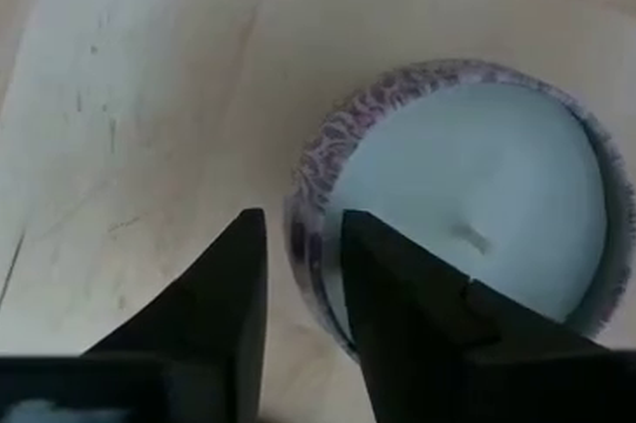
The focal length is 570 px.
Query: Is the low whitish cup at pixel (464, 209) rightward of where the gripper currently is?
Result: Yes.
